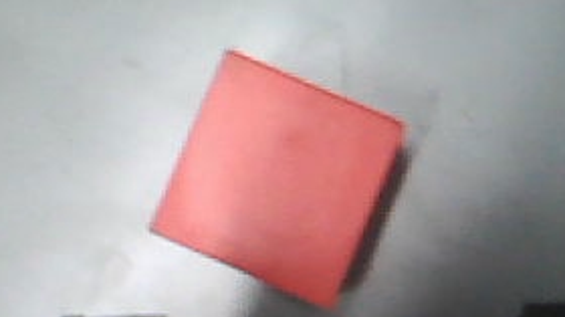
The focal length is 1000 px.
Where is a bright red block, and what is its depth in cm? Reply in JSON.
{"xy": [283, 162], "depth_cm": 17.4}
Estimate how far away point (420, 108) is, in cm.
20.9
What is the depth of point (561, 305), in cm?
11.2
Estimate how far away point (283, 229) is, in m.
0.173
